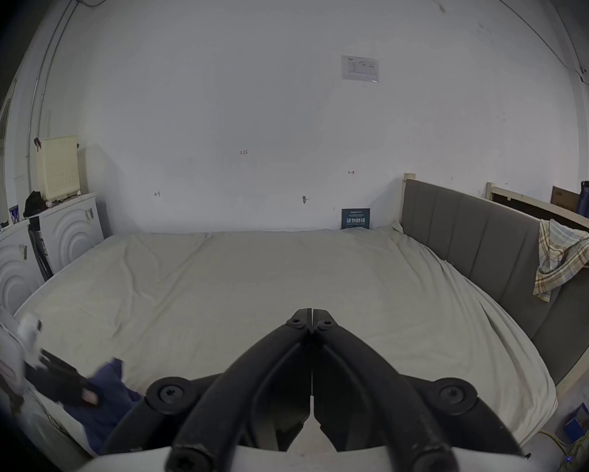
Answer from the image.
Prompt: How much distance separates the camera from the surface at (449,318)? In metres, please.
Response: 0.417 m.

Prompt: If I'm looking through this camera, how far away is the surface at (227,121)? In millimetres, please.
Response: 1007 mm.

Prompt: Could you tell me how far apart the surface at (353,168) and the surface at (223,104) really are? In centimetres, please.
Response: 84.4 cm.

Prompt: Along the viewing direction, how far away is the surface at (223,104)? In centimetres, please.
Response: 97.0 cm.

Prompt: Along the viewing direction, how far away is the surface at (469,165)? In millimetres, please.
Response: 1026 mm.

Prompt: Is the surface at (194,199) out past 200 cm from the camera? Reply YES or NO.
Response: NO.

